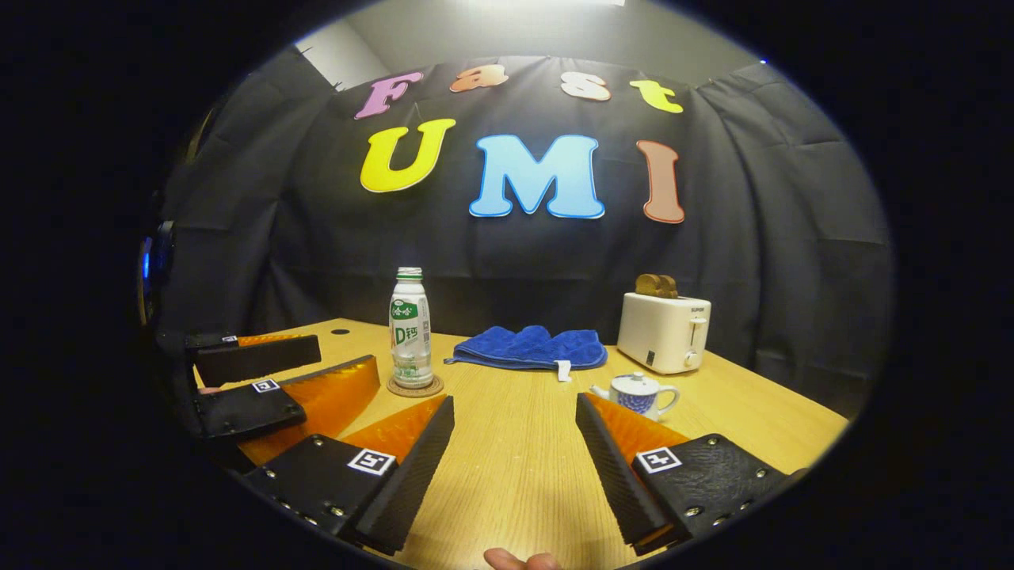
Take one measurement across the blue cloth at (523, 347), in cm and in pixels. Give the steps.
Actual span ≈ 31.7 cm
Edges: (455, 347), (604, 347)
Span in pixels = 604 − 455 = 149 px
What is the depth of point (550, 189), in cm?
62.7
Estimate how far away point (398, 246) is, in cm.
66.5
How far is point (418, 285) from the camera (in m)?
0.338
